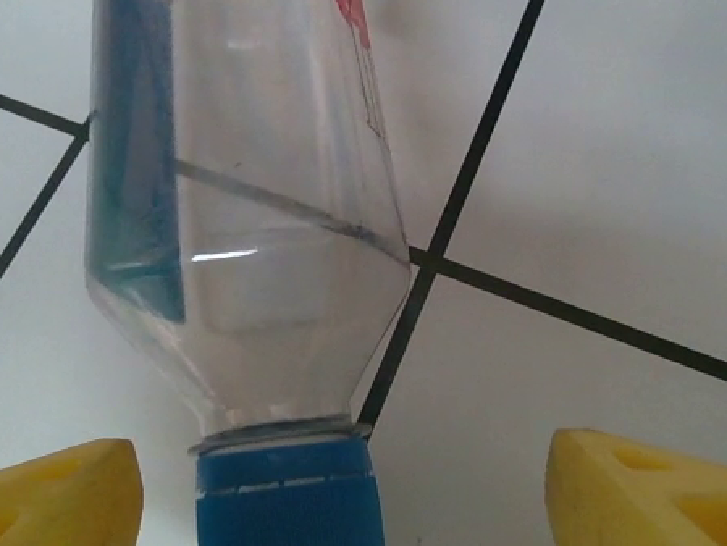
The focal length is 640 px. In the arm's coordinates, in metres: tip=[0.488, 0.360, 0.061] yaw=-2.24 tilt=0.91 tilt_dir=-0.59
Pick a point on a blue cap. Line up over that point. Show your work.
Blue cap: at (286, 517)
Spot straight below the gripper: (340, 468)
Gap right in the image ≈ -0.006 m
Gap up in the image ≈ -0.006 m
Image right, in the arm's axes = (cos(yaw), sin(yaw)) = (cos(-2.24), sin(-2.24)) = (-0.620, -0.784)
Image up, in the arm's axes = (-sin(yaw), cos(yaw)) = (0.784, -0.620)
Move = gap right * image right + gap up * image up = -0.006 * (-0.620, -0.784) + (-0.006) * (0.784, -0.620) = (-0.001, 0.008) m
New position = tip + move = (0.488, 0.360) + (-0.001, 0.008) = (0.487, 0.368) m
Length of the move = sqrt((-0.001)^2 + 0.008^2) = 0.008 m
Lined up before moving (within 0.02 m)? 0.008 < 0.02, so yes
